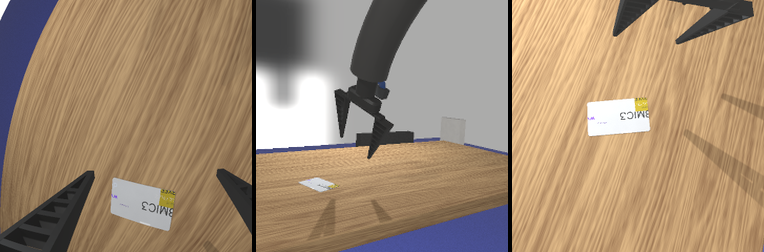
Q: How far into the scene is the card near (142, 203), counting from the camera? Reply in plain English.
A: The card near (142, 203) sits about 218 mm away.
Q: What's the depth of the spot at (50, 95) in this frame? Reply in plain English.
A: The spot at (50, 95) sits about 321 mm away.
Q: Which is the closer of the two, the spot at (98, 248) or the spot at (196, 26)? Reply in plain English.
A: The spot at (196, 26) is the nearer one.
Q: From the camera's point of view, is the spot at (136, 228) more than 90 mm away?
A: yep
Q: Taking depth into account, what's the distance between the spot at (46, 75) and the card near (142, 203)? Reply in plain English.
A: Close to 288 mm.
